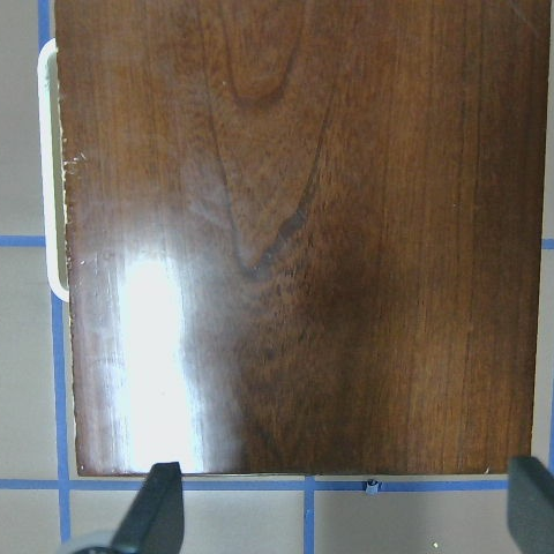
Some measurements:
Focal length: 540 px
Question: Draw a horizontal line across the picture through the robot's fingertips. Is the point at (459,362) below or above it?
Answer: In the picture, the point at (459,362) is above the robot's fingertips.

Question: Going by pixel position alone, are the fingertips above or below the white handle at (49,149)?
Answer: The fingertips appear below the white handle at (49,149) in the picture.

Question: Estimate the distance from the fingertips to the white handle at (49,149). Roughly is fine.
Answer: 28 centimeters away.

